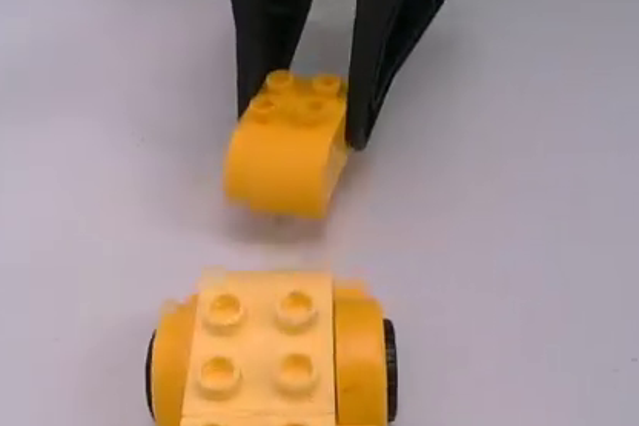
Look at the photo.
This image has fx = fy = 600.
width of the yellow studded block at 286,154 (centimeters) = 4
